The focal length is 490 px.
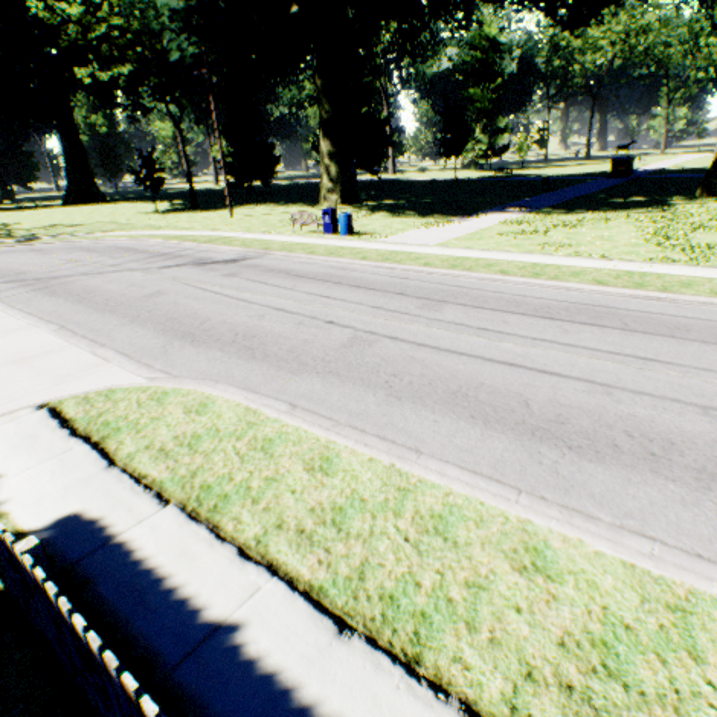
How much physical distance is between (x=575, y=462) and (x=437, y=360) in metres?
3.51

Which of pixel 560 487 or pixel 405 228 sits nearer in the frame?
pixel 560 487

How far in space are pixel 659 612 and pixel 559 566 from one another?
80cm

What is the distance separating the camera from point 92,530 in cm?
542

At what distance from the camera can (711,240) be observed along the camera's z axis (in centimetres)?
1675

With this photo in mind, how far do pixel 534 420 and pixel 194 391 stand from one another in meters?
5.45

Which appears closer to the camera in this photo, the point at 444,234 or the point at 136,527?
the point at 136,527

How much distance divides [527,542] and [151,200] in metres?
59.2

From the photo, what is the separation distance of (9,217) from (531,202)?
4574 centimetres

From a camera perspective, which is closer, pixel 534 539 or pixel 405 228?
pixel 534 539

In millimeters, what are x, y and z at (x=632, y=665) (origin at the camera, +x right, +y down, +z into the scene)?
(1982, 2207, 3579)

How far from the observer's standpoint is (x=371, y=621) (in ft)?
13.5

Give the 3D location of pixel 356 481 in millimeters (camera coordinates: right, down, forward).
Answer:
(-17, 1411, 5781)

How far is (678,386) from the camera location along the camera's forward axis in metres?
7.40

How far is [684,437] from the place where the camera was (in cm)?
620

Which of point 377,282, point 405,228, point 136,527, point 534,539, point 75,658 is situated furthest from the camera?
point 405,228

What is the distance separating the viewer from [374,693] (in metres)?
3.59

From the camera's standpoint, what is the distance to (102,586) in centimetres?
470

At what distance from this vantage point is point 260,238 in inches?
915

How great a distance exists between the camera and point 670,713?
328 cm

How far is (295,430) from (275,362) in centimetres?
283

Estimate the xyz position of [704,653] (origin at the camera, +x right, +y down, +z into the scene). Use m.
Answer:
(2.54, 2.15, 3.60)

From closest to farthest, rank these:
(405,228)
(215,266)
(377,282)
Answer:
(377,282), (215,266), (405,228)
